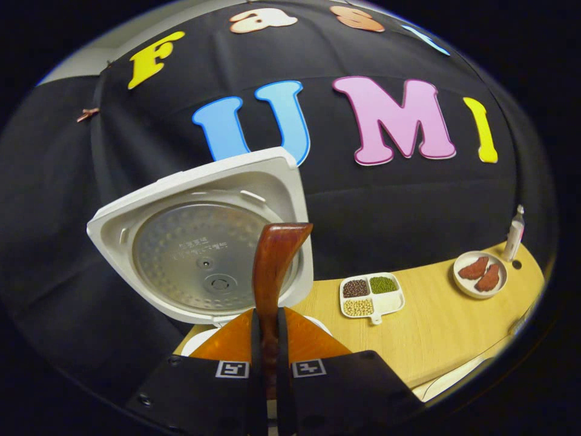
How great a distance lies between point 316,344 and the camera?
0.08 meters

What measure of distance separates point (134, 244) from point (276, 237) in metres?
0.17

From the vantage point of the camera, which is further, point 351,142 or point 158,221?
point 351,142

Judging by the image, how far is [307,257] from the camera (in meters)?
0.21

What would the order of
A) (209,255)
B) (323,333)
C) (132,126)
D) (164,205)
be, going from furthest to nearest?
(132,126), (209,255), (164,205), (323,333)

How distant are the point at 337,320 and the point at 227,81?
0.78 m

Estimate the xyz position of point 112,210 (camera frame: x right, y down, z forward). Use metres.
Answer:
(-0.168, -0.010, 0.126)

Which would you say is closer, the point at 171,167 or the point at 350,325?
the point at 350,325

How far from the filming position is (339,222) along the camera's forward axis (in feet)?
1.82

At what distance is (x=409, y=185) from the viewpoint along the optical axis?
47.8 centimetres

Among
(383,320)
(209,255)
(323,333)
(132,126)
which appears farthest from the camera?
(132,126)

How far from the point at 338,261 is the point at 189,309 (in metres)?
0.48

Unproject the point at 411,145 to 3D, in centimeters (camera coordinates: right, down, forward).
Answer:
(35.2, -23.0, 43.4)

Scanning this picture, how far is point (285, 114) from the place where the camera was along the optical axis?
1.480 feet

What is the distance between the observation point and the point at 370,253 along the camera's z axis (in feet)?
1.90

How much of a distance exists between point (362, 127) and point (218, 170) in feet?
1.49

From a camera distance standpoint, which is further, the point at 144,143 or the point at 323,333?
the point at 144,143

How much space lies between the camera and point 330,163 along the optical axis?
0.49m

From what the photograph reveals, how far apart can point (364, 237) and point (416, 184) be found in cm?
24.5

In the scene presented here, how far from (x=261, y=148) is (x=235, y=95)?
0.660 ft

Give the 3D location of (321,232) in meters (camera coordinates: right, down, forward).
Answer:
(0.094, 0.048, 0.572)

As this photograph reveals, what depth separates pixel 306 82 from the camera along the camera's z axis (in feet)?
1.33

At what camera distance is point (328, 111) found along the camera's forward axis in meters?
0.44
